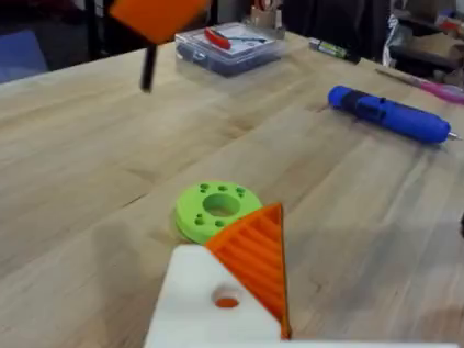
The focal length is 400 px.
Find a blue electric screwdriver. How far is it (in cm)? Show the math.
Pixel: (402, 119)
Endpoints: (328, 95), (460, 139)
Span in pixels = √((460 − 328)² + (139 − 95)²) = 139 px
Real span ≈ 24.0 cm
Depth = focal length × real span ÷ span in pixels = 400 × 24.0 ÷ 139 = 69.1 cm
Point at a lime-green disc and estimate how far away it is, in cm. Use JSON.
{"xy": [216, 202], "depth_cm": 42.6}
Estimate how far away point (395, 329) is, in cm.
34.8
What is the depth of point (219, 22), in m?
3.043
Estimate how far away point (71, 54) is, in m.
2.818
